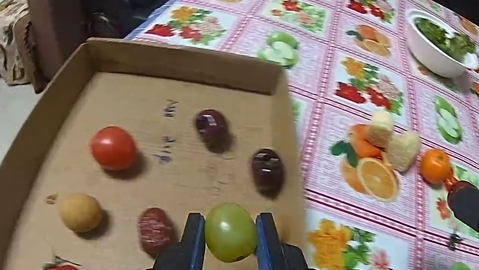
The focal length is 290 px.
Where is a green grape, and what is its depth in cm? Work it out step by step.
Pixel: (229, 225)
Opposite edges: (230, 203), (230, 262)
Span in pixels = 262 - 203 = 59 px
Actual span ≈ 2.5 cm
Depth = focal length · actual span / span in pixels = 290 · 2.5 / 59 = 12.3 cm
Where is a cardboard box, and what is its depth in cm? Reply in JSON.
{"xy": [148, 89], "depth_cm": 27.3}
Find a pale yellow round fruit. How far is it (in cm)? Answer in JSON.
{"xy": [79, 211], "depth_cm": 16.6}
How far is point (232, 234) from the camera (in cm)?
11.3
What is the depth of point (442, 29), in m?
0.361
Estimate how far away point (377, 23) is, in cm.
43.2
